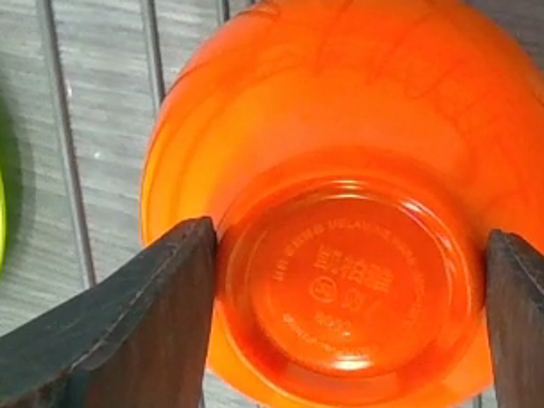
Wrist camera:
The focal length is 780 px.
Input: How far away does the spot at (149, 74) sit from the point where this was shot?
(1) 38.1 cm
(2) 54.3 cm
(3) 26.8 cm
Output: (3)
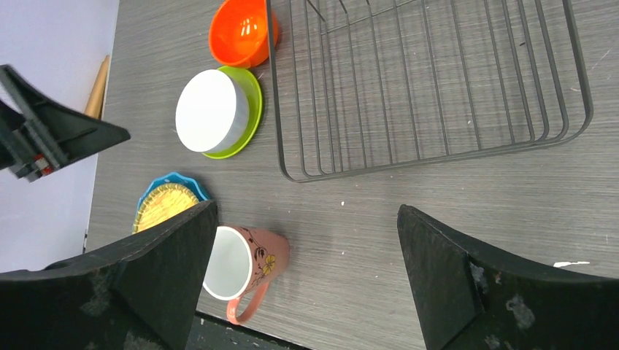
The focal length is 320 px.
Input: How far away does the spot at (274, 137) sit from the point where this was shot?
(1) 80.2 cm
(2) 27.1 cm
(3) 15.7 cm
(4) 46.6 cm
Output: (4)
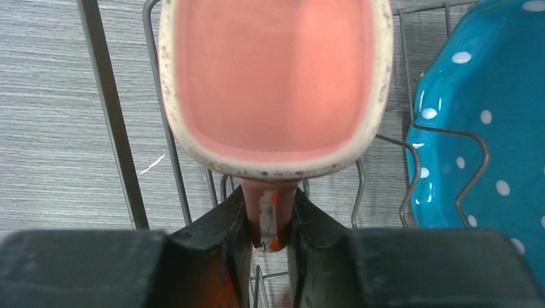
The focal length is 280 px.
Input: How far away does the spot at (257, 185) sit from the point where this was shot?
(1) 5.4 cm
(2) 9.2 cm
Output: (2)
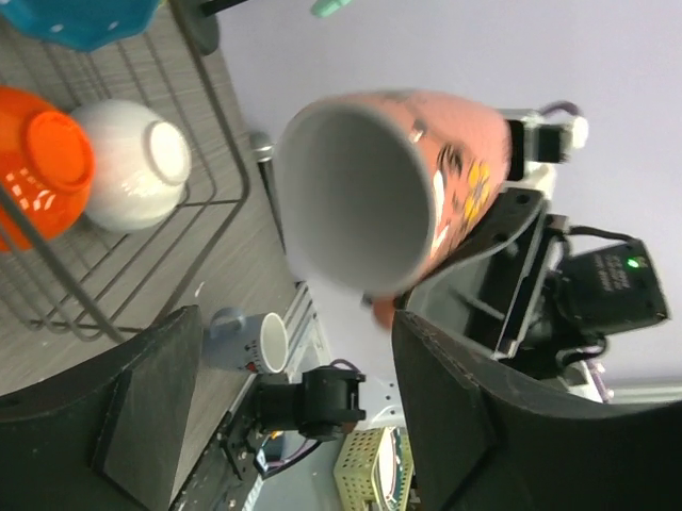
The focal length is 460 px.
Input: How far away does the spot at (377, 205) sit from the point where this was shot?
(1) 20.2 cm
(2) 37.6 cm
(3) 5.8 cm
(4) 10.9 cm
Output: (1)
